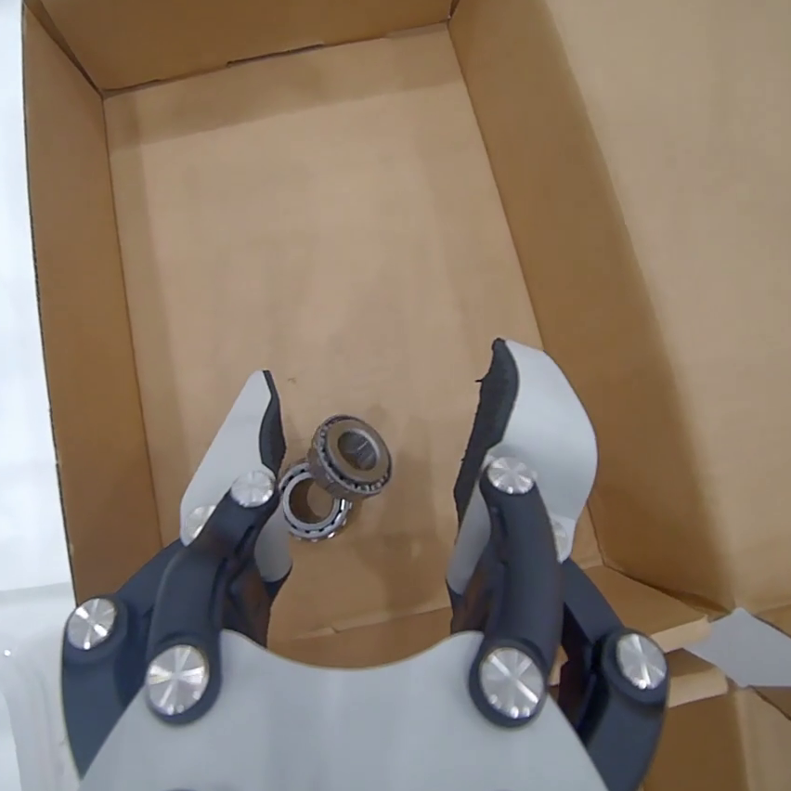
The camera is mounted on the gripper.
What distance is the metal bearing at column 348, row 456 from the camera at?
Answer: 18.3cm
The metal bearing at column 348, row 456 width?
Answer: 3.6cm
